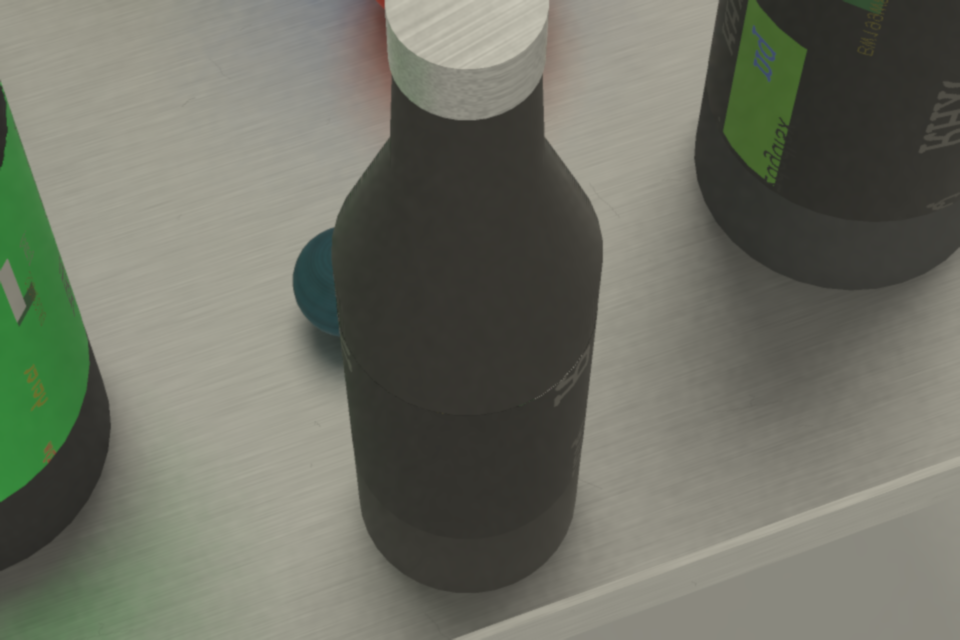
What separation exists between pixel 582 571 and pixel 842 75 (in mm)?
152

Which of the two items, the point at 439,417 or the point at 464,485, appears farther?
the point at 464,485

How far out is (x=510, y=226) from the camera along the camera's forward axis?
44.5cm

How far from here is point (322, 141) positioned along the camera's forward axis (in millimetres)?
658

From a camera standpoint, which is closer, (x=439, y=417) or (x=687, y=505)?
(x=439, y=417)

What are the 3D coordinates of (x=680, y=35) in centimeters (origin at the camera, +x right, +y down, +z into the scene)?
(6.2, -8.8, 67.6)

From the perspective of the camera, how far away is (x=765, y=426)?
615 millimetres

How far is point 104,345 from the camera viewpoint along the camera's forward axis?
0.63 metres

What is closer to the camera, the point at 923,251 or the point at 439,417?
the point at 439,417

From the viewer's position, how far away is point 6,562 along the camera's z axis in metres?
0.59

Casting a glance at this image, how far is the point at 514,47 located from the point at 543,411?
127 mm

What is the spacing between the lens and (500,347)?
46.6 centimetres

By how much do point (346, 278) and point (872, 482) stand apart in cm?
19.9

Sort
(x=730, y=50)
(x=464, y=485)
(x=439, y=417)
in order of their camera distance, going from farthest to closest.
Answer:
(x=730, y=50), (x=464, y=485), (x=439, y=417)

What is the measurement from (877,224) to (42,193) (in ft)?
0.80

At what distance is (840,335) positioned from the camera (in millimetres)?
629

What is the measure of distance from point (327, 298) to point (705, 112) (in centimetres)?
12.1

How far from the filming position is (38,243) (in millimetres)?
511

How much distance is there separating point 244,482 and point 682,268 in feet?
0.46

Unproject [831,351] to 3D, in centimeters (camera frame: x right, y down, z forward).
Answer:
(10.0, 0.9, 62.6)

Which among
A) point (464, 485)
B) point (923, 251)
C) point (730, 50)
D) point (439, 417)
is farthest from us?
point (923, 251)

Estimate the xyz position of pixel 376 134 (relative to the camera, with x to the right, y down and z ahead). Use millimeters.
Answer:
(-31, -56, 659)

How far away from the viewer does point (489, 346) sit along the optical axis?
465mm
